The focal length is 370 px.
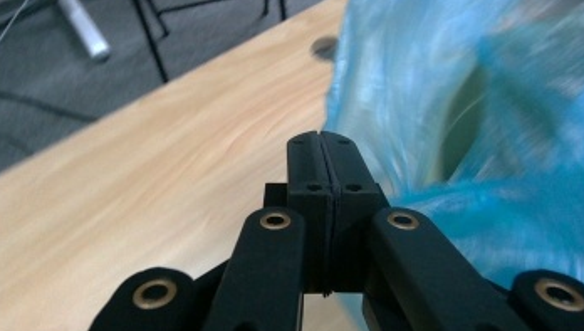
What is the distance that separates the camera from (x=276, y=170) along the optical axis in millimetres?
368

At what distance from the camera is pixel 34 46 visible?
146.2cm

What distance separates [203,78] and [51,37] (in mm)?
1444

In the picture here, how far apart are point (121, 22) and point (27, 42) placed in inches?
15.49

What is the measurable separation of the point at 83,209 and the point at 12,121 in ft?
3.92

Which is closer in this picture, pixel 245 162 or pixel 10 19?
pixel 245 162

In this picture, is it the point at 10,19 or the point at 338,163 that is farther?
the point at 10,19

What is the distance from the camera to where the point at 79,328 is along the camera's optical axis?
0.29 metres

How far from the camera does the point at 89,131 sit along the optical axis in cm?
40.6

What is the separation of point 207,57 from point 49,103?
590 millimetres

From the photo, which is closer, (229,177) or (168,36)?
(229,177)

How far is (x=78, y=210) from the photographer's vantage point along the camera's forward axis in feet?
1.15

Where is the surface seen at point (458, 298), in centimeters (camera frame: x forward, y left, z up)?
(5.5, -2.5, -2.0)

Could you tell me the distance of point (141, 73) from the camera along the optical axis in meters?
1.34

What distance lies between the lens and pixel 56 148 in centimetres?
39.5

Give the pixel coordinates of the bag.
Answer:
(474, 76)

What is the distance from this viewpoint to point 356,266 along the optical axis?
0.09m

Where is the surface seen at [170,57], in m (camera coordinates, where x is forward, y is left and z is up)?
(1.368, 0.466, 0.412)
